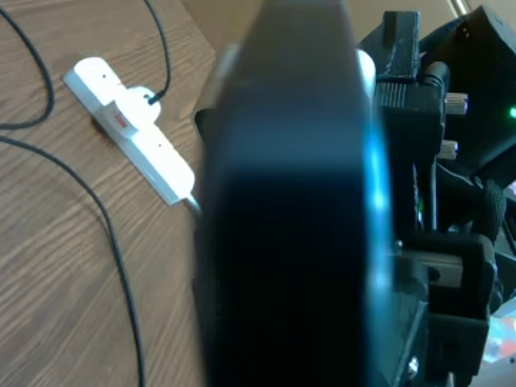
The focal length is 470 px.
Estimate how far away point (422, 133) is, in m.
0.113
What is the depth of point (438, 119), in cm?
11.1
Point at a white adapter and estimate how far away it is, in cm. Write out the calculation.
Position in the image: (115, 103)
Endpoints: (84, 59), (192, 185)
Apparent size = sqrt((192 - 84)^2 + (185 - 59)^2) = 166 px
Actual size ≈ 20.1 cm
Depth = focal length * actual size / apparent size = 470 * 20.1 / 166 = 56.9 cm
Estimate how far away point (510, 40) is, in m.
0.185
